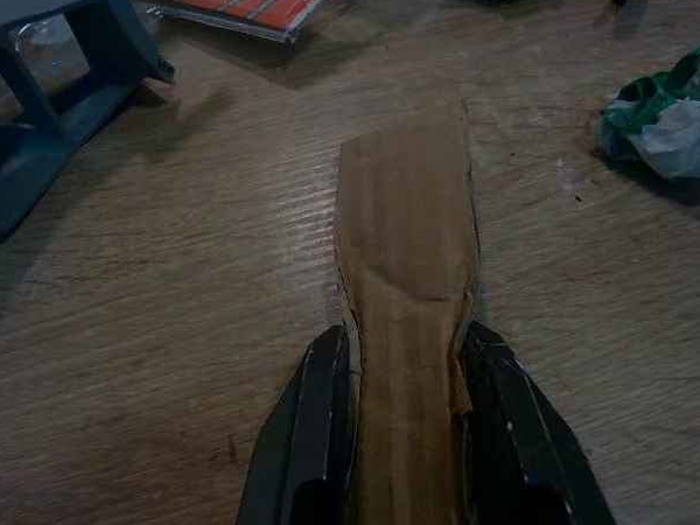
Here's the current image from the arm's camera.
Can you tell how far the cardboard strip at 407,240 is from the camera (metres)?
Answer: 0.118 m
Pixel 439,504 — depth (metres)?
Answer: 0.084 m
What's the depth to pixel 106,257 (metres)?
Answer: 0.135 m
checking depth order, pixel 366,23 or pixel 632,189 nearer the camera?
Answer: pixel 632,189
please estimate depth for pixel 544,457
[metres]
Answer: 0.069 m
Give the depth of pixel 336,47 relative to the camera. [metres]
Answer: 0.183 m
